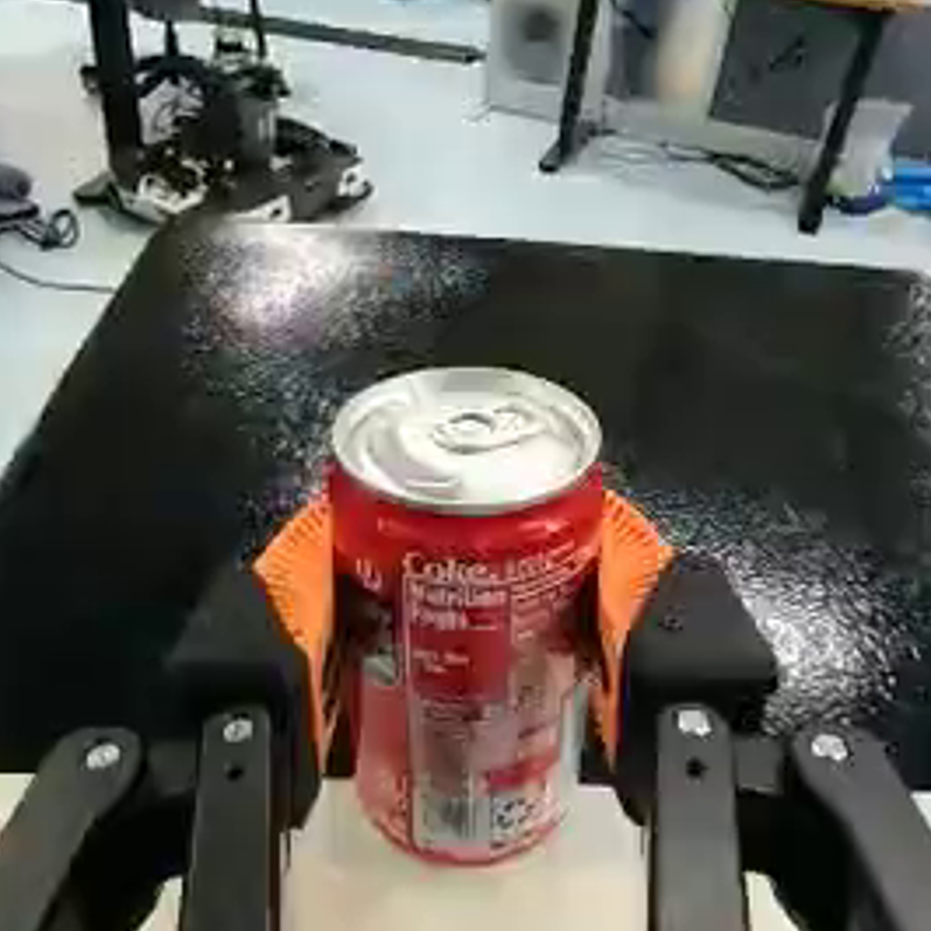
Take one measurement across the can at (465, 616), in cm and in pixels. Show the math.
Actual size ≈ 11.2 cm
Edge pixels: (465, 369), (465, 862)
Size in the image = 862 - 369 = 493 px
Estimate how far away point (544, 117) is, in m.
3.537
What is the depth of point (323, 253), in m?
0.460
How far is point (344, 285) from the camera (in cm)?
43.3
